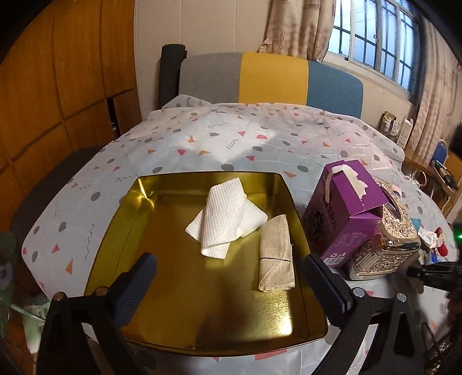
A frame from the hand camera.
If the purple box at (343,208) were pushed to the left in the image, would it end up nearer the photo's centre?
yes

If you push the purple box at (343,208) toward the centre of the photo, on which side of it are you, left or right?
right

